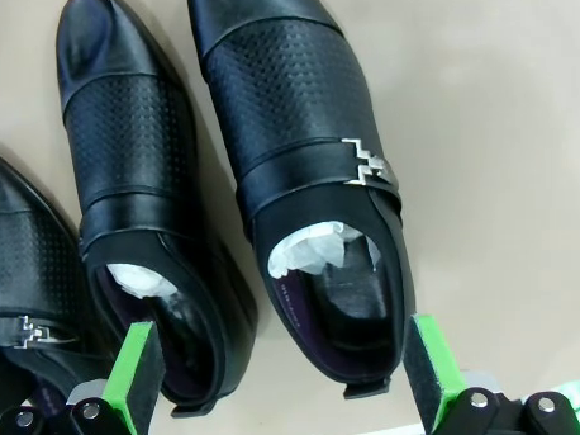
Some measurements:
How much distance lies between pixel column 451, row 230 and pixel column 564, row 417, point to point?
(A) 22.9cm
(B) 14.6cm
A
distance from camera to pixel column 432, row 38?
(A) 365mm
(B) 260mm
B
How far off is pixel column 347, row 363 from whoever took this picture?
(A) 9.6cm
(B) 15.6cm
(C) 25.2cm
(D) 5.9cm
C
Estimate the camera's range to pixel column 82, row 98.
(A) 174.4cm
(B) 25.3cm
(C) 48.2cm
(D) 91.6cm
B
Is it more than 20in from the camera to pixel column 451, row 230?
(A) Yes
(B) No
B
